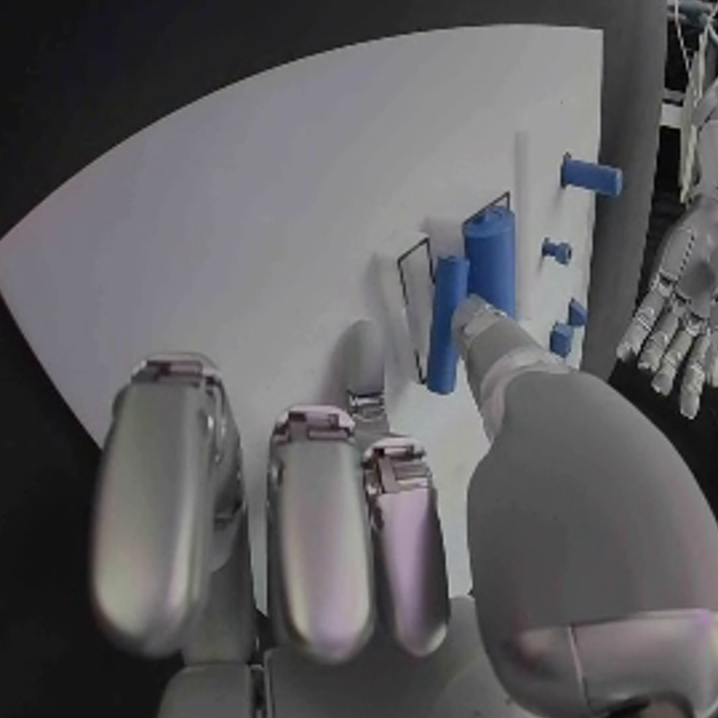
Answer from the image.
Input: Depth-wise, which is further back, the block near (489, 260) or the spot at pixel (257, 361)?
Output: The block near (489, 260) is the farther one.
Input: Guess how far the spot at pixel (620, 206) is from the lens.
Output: 36.0 cm from the camera.
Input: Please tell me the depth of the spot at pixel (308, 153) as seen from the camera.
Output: Maybe 11.9 cm.
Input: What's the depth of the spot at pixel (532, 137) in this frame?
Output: About 19.3 cm.
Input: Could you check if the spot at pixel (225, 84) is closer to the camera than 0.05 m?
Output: No
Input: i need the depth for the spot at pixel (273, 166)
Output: The spot at pixel (273, 166) sits about 11.3 cm away.
